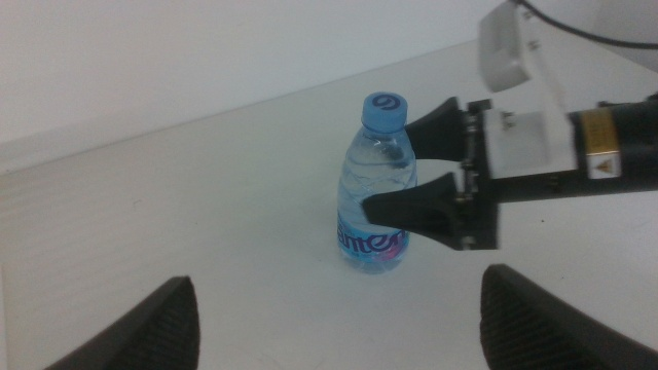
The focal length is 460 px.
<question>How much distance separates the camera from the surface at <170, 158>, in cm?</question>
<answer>about 56.7 centimetres</answer>
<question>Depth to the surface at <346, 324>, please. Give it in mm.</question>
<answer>about 389 millimetres</answer>
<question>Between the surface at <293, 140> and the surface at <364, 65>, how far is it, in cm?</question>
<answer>about 18.0 centimetres</answer>
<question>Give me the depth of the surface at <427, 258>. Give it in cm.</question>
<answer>about 43.7 centimetres</answer>
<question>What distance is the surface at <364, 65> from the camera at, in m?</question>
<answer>about 0.683 metres</answer>
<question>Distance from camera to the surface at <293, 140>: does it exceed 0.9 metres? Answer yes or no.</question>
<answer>no</answer>
